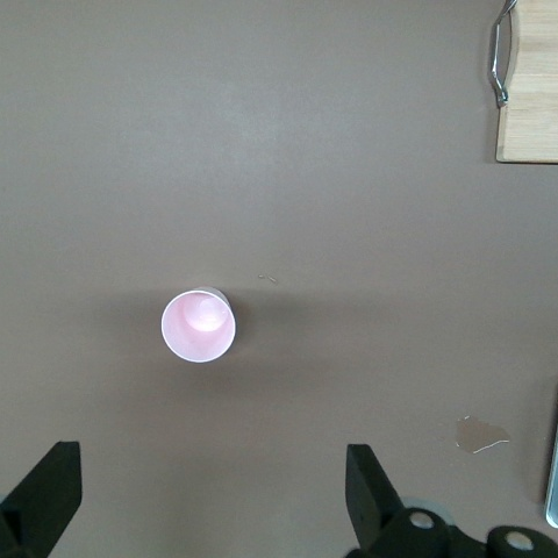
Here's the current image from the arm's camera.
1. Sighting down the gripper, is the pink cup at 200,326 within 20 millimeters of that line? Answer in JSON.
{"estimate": false}
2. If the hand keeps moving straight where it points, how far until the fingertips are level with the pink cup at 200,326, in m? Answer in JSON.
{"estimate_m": 0.380}
